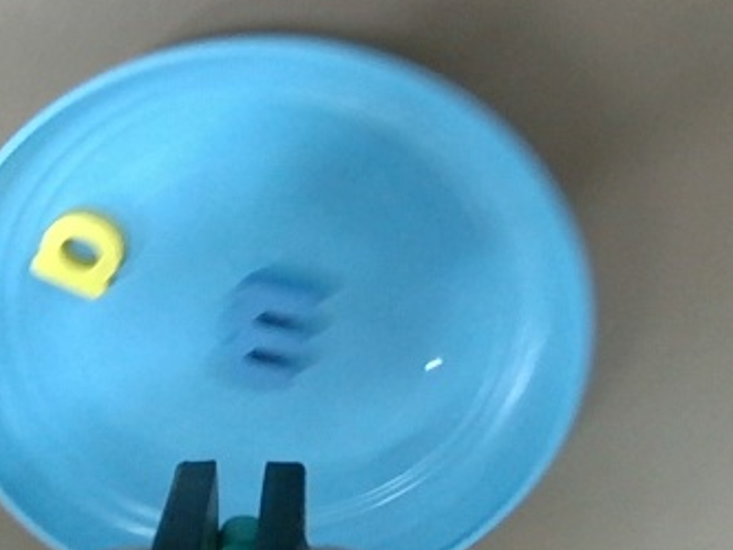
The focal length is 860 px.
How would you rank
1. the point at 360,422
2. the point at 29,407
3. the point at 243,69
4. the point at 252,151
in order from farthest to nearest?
the point at 360,422
the point at 29,407
the point at 252,151
the point at 243,69

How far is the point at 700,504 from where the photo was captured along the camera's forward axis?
1.096 ft

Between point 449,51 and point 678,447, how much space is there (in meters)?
0.169

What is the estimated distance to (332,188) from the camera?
0.258 metres

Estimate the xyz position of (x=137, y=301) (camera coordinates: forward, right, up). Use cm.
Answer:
(26.7, -7.2, -0.8)

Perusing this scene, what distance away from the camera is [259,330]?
273 millimetres

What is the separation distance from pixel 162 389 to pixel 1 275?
0.213 ft

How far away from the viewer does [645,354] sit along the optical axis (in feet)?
0.995

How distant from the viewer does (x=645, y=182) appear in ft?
0.903

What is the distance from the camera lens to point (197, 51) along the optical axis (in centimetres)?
21.5

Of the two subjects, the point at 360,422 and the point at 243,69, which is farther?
the point at 360,422

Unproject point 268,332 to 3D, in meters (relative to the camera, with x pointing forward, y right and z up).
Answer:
(0.273, -0.032, -0.018)

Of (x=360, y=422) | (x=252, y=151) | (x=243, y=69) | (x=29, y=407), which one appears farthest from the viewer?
(x=360, y=422)

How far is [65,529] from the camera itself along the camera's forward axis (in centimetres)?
28.3

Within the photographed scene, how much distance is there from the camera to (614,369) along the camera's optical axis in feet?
1.000

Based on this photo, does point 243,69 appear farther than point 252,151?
No

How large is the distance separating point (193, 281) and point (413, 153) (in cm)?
8.0

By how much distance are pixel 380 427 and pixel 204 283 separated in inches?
3.10

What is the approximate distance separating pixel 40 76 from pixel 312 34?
81 millimetres

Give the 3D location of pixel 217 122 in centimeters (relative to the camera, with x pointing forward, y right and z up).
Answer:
(24.3, -4.3, 4.4)

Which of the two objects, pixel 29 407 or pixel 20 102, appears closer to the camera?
pixel 20 102

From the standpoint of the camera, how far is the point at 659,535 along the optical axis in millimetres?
339

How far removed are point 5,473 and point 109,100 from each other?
128mm
